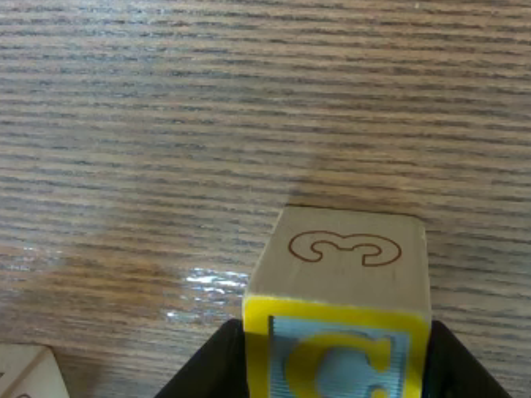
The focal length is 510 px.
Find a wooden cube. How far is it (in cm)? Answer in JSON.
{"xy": [337, 294], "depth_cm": 8.1}
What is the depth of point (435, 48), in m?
0.09
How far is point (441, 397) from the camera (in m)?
0.07
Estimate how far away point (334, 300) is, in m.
0.08
